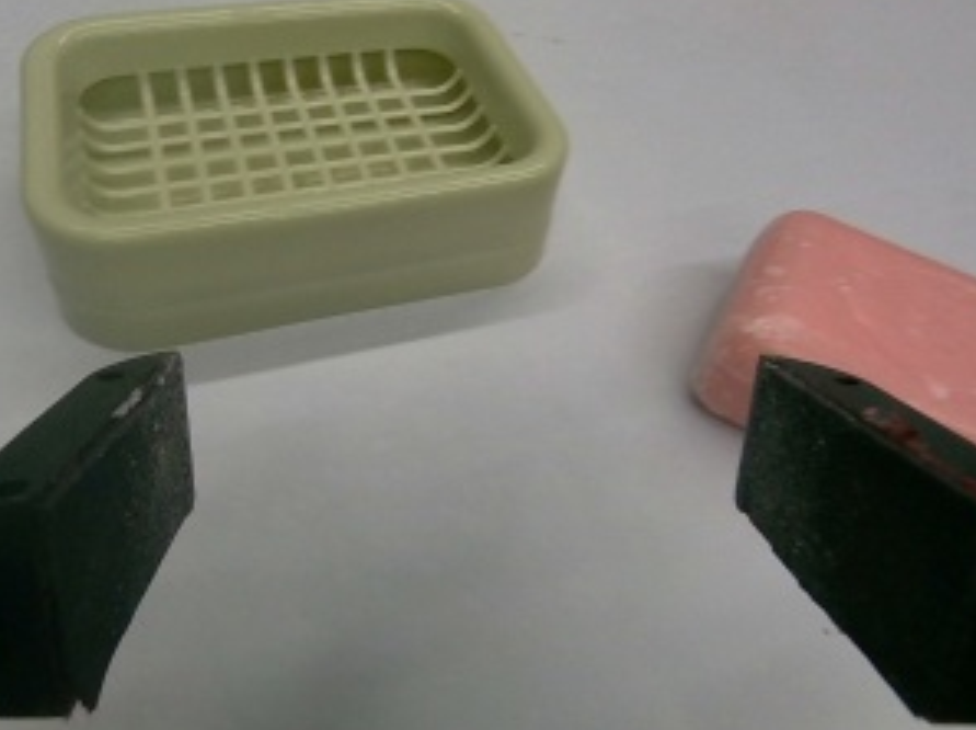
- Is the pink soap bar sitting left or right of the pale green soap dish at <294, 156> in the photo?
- right
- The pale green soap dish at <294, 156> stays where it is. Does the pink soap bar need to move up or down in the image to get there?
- up
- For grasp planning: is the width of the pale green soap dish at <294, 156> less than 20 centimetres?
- yes
